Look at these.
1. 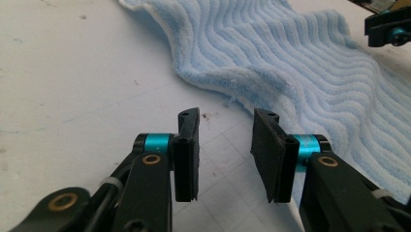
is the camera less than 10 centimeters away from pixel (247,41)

no

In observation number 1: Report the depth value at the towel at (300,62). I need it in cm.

22.2

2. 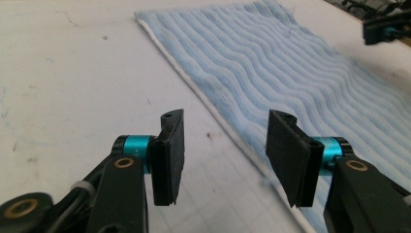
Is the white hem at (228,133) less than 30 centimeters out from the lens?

yes

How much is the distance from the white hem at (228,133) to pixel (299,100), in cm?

10.1

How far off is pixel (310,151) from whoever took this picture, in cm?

7.2

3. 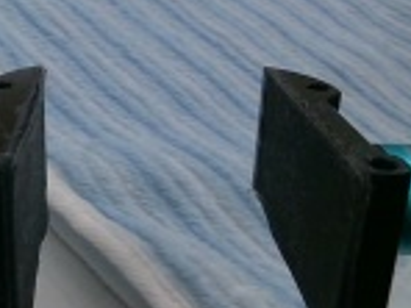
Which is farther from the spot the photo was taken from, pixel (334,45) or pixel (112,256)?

pixel (334,45)

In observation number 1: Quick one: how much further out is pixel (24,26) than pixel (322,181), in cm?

11.0

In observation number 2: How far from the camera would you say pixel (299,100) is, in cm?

22.2

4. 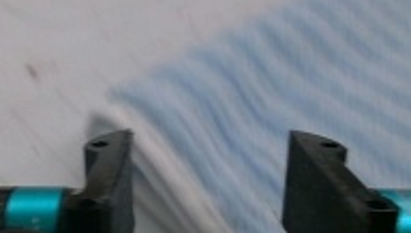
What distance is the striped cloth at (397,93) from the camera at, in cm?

22.7

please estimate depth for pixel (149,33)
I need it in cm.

22.5

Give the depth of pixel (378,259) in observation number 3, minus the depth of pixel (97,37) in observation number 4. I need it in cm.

-13.4

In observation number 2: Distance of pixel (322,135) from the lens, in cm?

19.4

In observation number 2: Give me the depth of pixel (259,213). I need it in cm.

13.4

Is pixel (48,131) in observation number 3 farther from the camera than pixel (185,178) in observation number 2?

yes

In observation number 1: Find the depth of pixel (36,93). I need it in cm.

13.3

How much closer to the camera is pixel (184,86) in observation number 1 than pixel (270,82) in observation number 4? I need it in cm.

4.2

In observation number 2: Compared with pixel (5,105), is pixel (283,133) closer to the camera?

yes

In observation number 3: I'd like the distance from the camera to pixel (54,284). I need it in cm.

15.0

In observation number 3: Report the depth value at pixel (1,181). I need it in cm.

7.1

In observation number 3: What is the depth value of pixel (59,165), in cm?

17.3

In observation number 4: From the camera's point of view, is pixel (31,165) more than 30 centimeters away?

no

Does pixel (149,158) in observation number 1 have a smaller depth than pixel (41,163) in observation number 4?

yes

